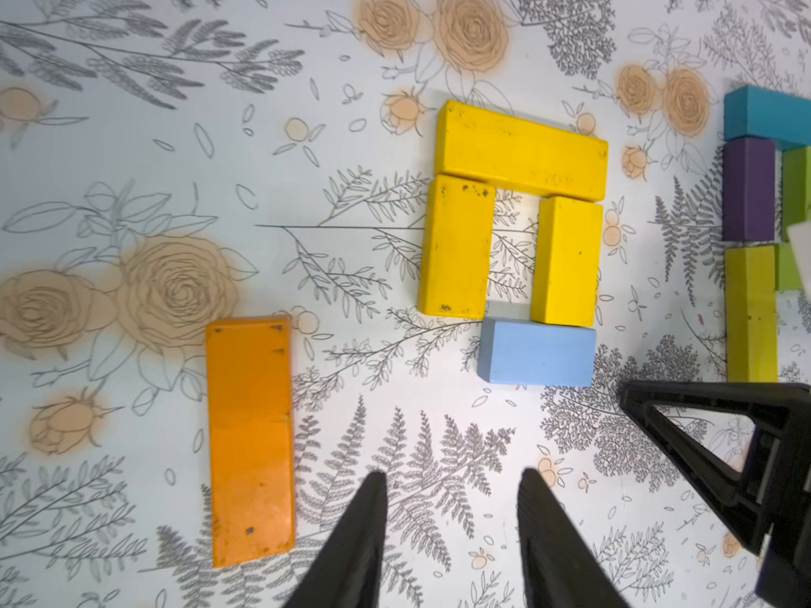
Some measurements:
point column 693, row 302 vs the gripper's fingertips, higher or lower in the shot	higher
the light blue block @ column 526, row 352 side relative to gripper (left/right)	right
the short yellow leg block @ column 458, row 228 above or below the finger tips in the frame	above
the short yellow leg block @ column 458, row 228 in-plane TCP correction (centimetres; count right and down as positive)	[+0.5, -3.2]
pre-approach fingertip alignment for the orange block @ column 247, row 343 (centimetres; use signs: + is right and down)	[-7.6, -0.4]
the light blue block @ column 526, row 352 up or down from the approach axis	down
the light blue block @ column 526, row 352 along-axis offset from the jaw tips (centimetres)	8.2
